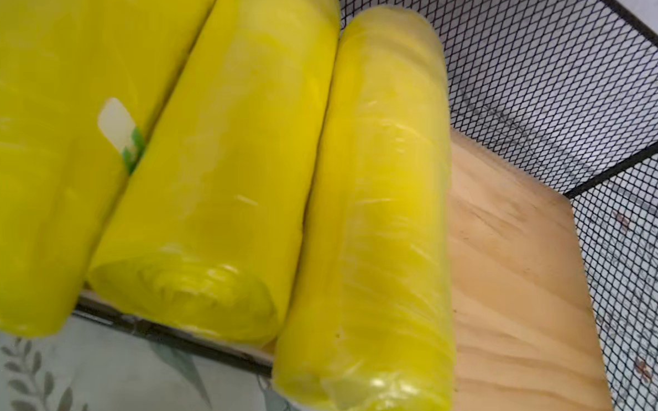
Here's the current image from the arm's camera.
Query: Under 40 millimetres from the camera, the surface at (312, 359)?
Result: no
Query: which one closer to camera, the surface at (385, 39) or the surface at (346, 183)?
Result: Weighing the surface at (385, 39) against the surface at (346, 183) for camera distance, the nearer is the surface at (346, 183).
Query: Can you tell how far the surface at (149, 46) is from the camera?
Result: The range from the camera to the surface at (149, 46) is 98 millimetres.
